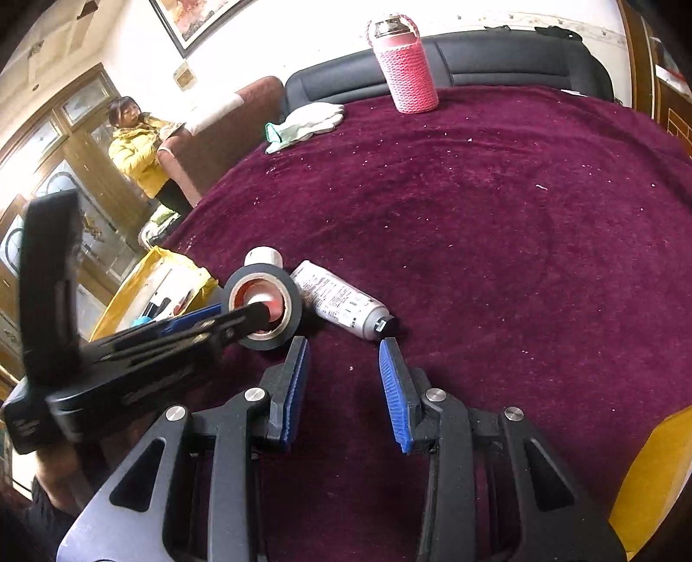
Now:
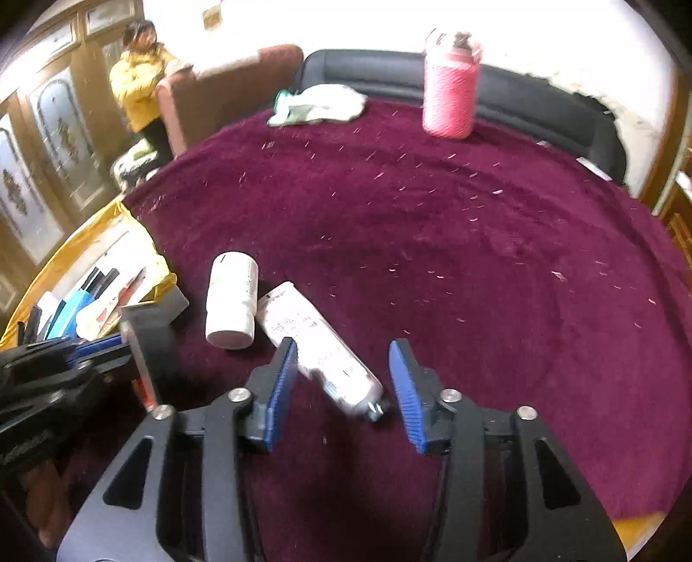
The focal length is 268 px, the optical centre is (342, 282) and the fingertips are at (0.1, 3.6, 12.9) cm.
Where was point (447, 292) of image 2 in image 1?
[437, 229]
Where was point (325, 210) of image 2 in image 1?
[325, 202]
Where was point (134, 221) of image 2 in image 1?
[175, 255]
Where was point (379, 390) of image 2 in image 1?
[383, 308]
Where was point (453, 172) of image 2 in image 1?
[428, 137]
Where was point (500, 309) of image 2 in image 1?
[489, 230]
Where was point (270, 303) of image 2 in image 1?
[294, 278]
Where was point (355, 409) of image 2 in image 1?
[365, 326]
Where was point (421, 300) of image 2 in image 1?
[415, 241]
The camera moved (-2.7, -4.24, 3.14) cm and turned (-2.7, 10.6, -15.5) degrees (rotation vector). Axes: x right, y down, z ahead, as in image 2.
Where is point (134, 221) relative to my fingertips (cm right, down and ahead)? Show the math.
In image 1: (175, 255)
Lens distortion: significant, but it mostly cancels in the depth
Without the rotation = (175, 255) rotated by (2.7, -10.6, 15.5) degrees = (113, 179)
Parallax in y = 179 − 221 = -42 px
Pixels from centre = 179 − 282 = -103 px
Depth = (focal length × move down − pixels from centre × move ahead) ÷ parallax = (268 × (-4.24) − (-103) × 3.14) ÷ (-42) = (-1136.32 − (-323.42)) ÷ (-42) = -812.9 ÷ (-42) = 19.4 cm
Right of the camera ≈ -20.0 cm
Down from the camera ≈ -5.9 cm
Offset = (right, down, depth) − fingertips = (-20.0, -5.9, 19.4) − (0.1, 3.6, 12.9) = (-20.1, -9.5, 6.5) cm
Between the fingers? no
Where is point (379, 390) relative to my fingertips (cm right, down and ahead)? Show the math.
In image 1: (383, 308)
Lens distortion: too large to triangulate
Depth by eye ≈ 12.5 cm
Right of the camera ≈ 1.8 cm
Down from the camera ≈ 5.4 cm
Offset = (right, down, depth) − fingertips = (1.8, 5.4, 12.5) − (0.1, 3.6, 12.9) = (1.7, 1.8, -0.4) cm
Between the fingers? maybe
